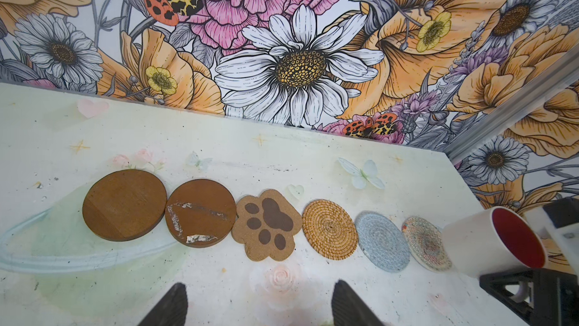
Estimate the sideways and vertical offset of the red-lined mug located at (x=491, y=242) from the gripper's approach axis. right by 0.315 m, then down by 0.124 m
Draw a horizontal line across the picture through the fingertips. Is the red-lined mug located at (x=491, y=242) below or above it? above
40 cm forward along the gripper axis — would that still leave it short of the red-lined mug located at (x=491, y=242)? no
